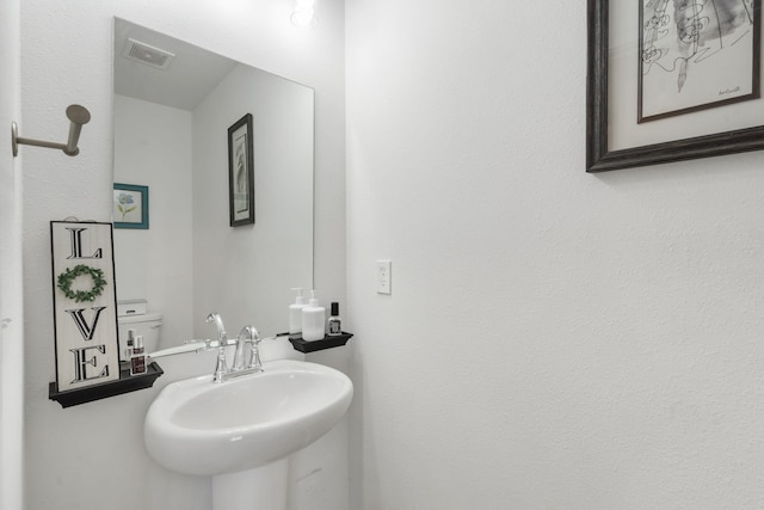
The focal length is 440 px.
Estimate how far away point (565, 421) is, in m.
1.155
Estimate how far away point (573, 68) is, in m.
1.122
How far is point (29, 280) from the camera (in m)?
1.132
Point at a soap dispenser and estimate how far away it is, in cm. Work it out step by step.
Pixel: (313, 320)
Opposite edges: (312, 340), (314, 290)
Apparent span = sqrt((314 - 312)^2 + (340 - 290)^2) = 50 px
Real span: about 18.2 cm
Depth = focal length * real span / apparent span = 440 * 18.2 / 50 = 160.2 cm
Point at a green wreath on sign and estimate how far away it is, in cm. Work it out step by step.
Pixel: (74, 275)
Opposite edges: (59, 282), (105, 283)
Apparent span = sqrt((105 - 59)^2 + (283 - 282)^2) = 46 px
Real span: about 12.3 cm
Depth = focal length * real span / apparent span = 440 * 12.3 / 46 = 117.7 cm
